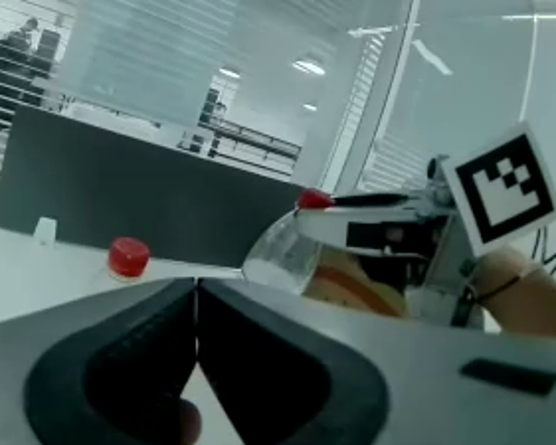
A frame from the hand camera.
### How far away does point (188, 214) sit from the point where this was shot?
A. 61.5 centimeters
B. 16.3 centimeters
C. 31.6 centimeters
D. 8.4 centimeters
A

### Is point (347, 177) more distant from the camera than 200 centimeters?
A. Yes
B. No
B

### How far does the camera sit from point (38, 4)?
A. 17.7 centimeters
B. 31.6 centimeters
B

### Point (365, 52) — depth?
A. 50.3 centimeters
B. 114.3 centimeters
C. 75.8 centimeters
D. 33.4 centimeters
C

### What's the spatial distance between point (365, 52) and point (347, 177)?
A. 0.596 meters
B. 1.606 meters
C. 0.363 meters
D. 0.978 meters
C

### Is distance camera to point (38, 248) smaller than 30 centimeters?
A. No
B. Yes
A

